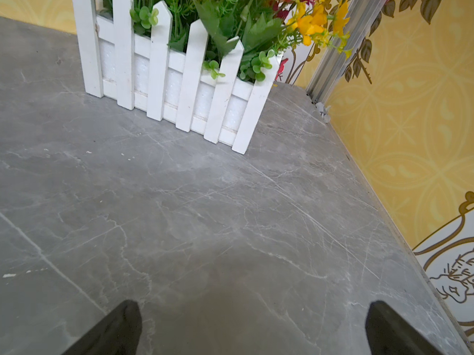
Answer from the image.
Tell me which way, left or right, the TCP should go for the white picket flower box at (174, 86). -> left
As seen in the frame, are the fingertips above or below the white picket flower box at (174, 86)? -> below
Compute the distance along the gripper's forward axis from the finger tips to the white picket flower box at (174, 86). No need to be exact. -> about 0.23 metres
